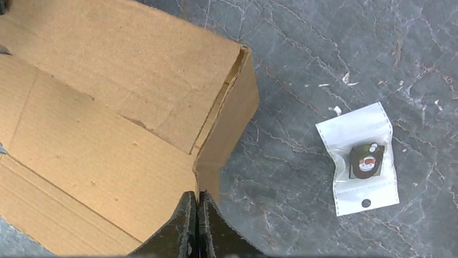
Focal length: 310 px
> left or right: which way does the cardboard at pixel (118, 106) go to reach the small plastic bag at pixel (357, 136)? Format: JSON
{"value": "right"}
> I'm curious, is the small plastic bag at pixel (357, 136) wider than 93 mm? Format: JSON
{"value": false}
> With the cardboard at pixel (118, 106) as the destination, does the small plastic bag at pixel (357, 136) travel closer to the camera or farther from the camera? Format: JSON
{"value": "closer"}
